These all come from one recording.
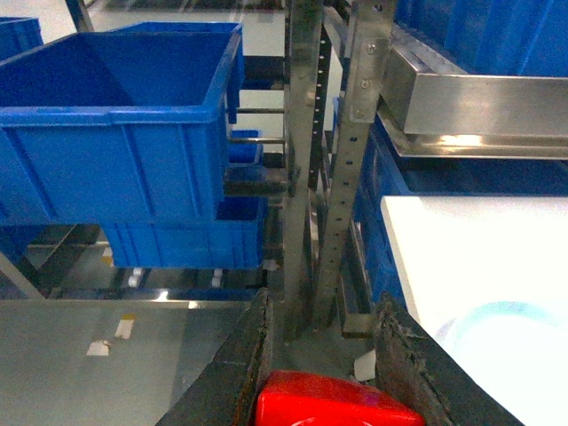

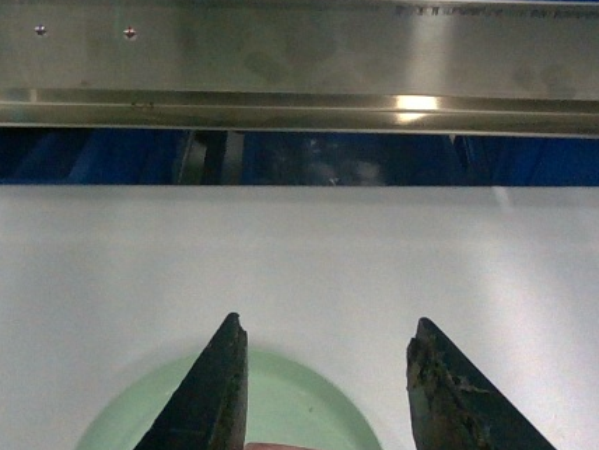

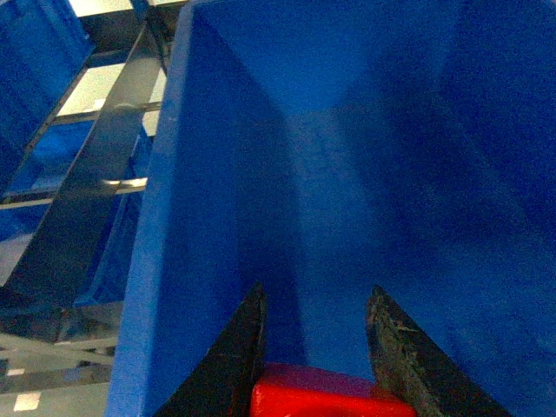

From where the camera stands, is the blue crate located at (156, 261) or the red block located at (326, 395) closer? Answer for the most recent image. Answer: The red block.
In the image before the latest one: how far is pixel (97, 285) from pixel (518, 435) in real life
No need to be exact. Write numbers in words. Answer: Thirty-eight centimetres.
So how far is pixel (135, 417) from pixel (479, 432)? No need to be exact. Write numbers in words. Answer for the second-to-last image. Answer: Thirty centimetres.
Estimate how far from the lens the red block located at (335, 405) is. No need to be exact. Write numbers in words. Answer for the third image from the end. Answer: Seven centimetres.
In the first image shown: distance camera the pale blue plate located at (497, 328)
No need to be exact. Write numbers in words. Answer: Thirty-seven centimetres.
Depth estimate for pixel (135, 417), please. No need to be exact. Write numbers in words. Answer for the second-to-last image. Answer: Thirty-four centimetres.
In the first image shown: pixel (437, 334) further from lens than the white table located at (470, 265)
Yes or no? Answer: No.
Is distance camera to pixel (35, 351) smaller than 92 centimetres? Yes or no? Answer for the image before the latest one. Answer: Yes.
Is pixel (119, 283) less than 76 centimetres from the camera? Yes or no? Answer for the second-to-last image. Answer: Yes.
